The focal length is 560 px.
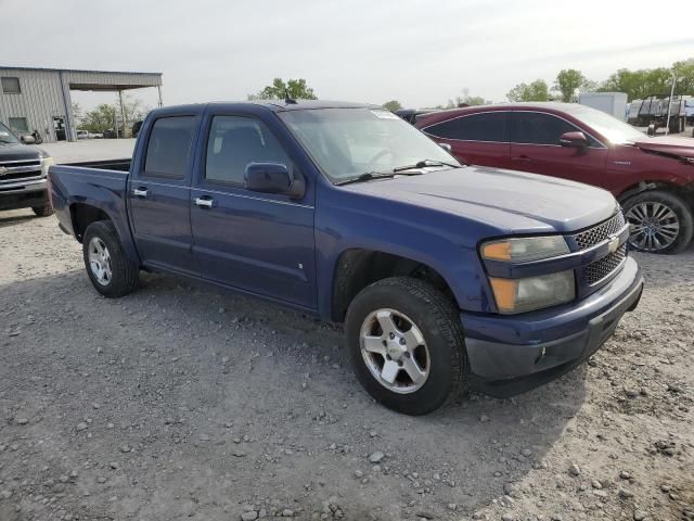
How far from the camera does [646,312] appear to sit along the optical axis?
15.1 ft

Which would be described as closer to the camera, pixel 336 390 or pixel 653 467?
pixel 653 467

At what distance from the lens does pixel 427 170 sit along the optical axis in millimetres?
3949

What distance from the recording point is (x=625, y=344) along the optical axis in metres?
4.00

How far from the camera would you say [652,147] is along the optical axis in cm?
640

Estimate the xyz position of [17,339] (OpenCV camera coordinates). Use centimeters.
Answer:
(-269, 64, 456)

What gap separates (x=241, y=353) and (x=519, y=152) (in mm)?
4666

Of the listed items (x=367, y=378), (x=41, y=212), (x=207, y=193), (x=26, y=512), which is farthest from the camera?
(x=41, y=212)

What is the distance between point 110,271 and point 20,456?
8.35ft

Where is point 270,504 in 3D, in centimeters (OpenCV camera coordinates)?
(-35, 112, 257)

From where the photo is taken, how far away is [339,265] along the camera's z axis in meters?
3.40

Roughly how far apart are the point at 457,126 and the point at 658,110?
28.8 m

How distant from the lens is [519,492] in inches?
102

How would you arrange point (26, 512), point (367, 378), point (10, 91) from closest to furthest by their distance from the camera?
point (26, 512) < point (367, 378) < point (10, 91)

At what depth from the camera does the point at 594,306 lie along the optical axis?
2.92m

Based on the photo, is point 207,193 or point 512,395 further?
point 207,193

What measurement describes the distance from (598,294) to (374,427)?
1.43 m

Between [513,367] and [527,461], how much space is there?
491 millimetres

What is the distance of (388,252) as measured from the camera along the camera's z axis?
10.2 feet

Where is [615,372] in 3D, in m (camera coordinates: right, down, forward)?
(1.73, 0.72, 3.60)

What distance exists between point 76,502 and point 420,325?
1869mm

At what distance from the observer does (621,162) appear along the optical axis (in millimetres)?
6406
